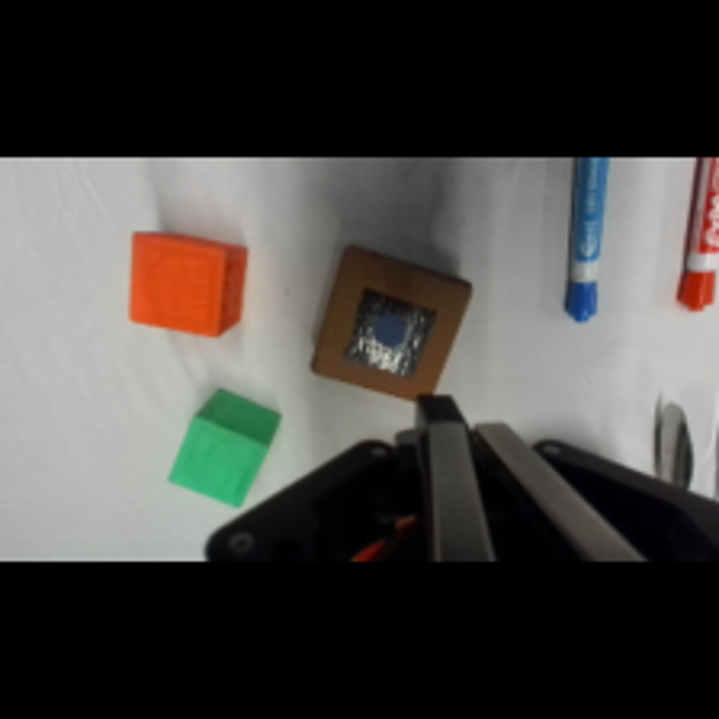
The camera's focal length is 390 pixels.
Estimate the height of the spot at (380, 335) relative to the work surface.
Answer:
~3.7 cm
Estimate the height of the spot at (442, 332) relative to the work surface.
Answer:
~3.7 cm
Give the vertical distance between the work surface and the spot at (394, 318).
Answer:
~3.7 cm
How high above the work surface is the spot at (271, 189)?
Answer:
~0.0 cm
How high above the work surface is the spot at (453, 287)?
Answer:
~3.7 cm
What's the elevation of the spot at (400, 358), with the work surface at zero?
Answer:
~3.7 cm
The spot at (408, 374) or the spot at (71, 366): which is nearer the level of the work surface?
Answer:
the spot at (71, 366)
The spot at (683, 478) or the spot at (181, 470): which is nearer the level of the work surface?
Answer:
the spot at (683, 478)
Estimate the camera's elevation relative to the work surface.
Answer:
~29.8 cm
